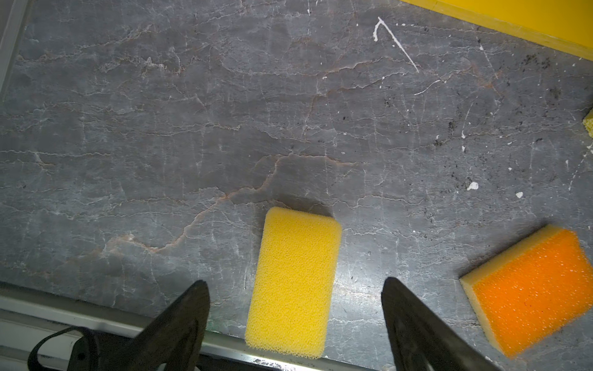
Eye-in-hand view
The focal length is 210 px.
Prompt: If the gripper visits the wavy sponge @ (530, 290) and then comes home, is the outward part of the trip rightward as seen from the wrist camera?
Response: yes

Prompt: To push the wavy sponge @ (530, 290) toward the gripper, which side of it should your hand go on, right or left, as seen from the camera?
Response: right

